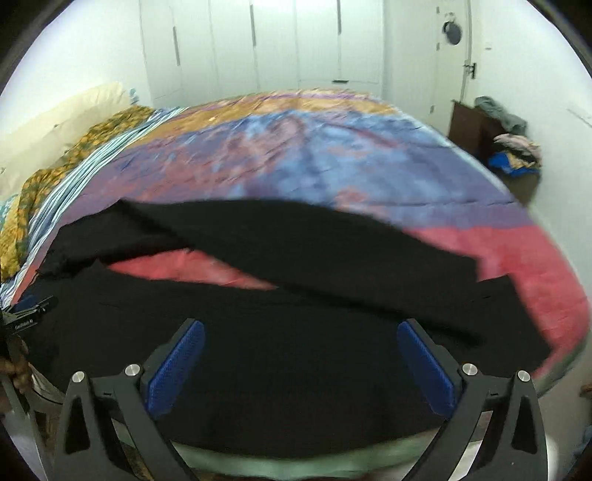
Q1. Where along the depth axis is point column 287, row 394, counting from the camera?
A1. 0.126 m

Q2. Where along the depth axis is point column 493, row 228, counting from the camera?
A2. 0.248 m

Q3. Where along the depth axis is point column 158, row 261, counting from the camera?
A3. 0.253 m

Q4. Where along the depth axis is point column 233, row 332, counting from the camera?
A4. 0.167 m

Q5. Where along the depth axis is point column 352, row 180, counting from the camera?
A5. 0.340 m

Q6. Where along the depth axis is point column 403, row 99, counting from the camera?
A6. 1.928 m

